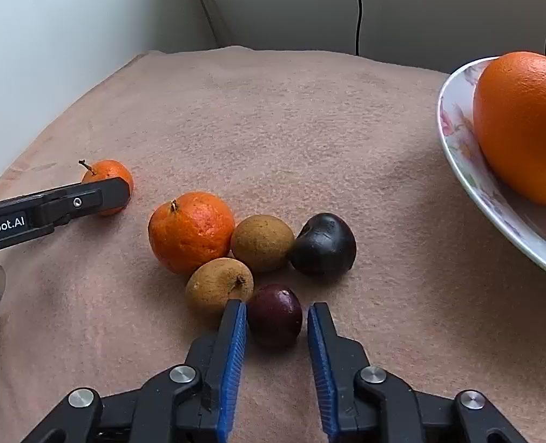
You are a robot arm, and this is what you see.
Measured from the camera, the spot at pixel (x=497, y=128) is 0.113 m away.
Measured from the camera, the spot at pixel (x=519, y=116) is 0.101 m away.
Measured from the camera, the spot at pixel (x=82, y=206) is 0.164 m away.
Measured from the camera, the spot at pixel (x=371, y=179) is 0.162 m away.
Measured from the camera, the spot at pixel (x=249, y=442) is 0.101 m away.
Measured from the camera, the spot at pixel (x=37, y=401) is 0.125 m away.
